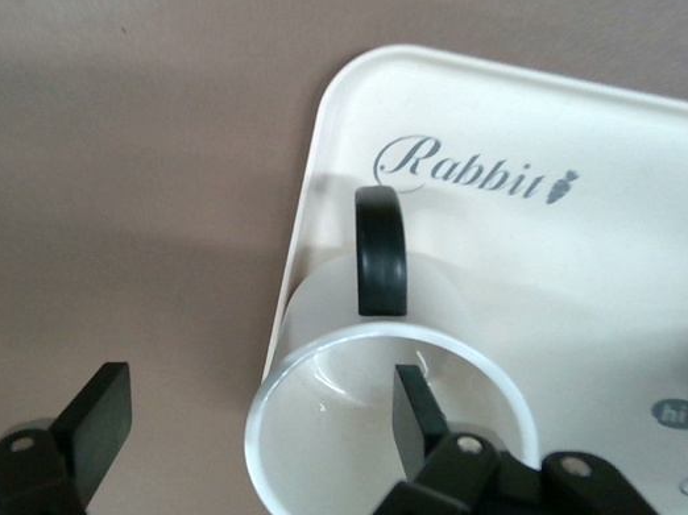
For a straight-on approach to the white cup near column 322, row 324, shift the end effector 0.020 meters to the right and 0.022 meters up.
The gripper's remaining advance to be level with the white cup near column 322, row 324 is 0.008 meters.
